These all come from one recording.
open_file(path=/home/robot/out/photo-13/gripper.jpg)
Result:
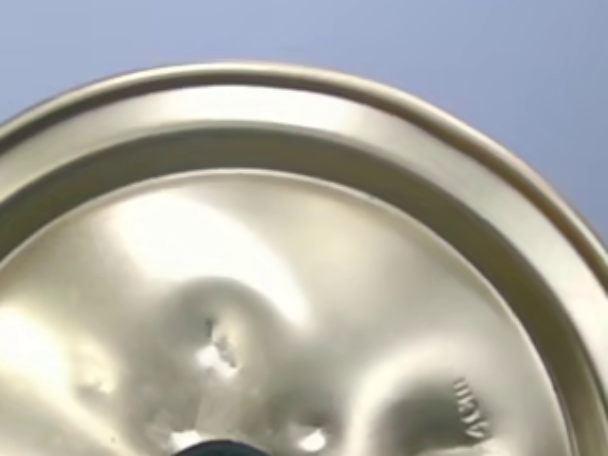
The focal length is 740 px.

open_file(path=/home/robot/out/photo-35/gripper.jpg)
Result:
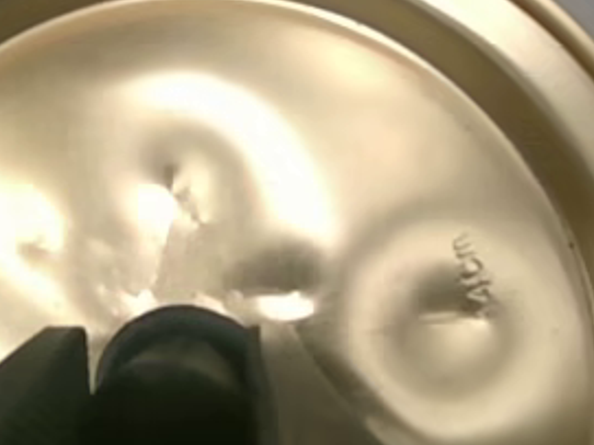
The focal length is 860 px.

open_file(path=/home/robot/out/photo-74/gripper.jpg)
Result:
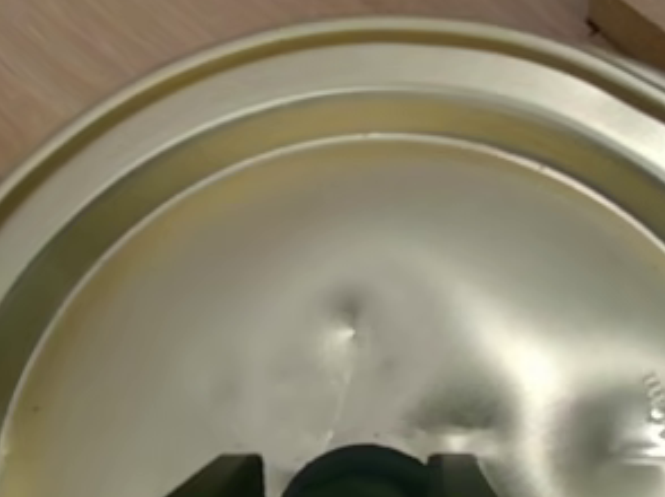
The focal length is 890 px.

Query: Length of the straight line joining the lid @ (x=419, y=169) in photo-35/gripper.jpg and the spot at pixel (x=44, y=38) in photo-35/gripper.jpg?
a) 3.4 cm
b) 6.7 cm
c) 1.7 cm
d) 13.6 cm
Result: b)
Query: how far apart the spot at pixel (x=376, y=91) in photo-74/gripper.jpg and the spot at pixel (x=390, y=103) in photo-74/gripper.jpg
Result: 0.3 cm.
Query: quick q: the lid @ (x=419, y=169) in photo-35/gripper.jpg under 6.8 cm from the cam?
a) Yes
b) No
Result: b)
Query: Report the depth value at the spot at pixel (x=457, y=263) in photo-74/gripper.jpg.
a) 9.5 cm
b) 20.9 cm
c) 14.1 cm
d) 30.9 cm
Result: c)
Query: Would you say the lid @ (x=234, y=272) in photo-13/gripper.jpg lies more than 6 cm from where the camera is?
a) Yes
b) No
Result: a)
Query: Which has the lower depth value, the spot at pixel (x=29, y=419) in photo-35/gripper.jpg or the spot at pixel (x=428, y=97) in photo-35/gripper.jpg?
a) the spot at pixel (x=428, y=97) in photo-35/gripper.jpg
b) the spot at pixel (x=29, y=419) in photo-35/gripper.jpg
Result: b)
